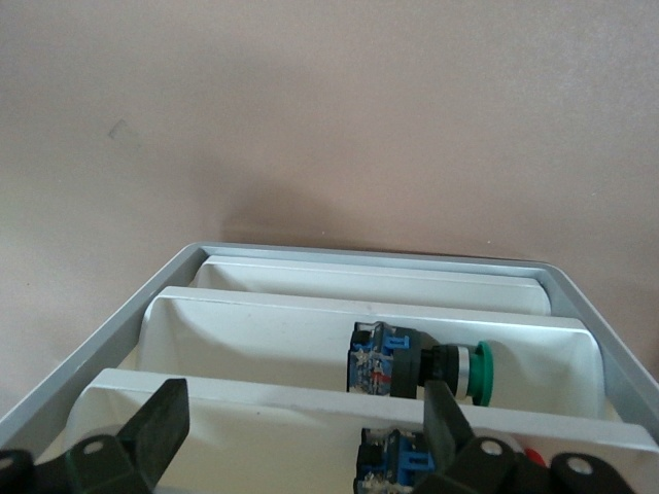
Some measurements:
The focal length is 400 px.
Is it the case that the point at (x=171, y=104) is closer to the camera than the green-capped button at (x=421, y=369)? no
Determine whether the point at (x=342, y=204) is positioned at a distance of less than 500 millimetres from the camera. yes
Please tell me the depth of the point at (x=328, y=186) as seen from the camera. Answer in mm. 296 millimetres
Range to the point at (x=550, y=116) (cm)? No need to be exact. 25 centimetres
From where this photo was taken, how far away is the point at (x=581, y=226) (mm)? 278 millimetres
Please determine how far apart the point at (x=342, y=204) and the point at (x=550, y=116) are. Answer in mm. 149 millimetres
